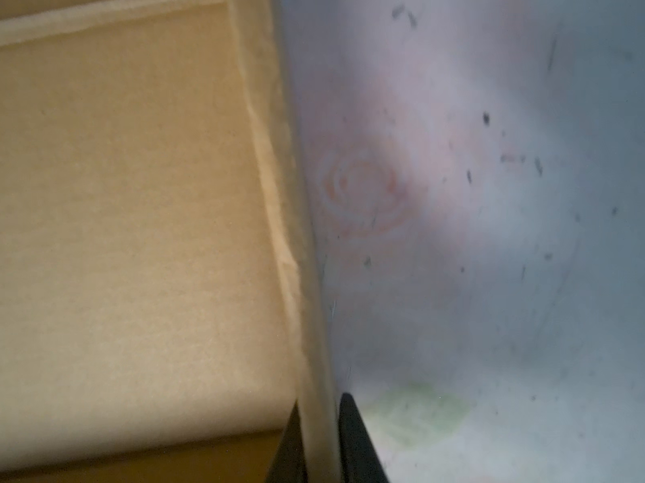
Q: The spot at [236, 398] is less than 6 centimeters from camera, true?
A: nope
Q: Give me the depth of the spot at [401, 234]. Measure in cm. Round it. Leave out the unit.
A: 11
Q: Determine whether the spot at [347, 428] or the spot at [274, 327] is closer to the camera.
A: spot at [347, 428]
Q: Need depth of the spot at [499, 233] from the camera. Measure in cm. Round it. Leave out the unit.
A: 11
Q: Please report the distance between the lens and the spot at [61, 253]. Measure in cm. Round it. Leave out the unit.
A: 10
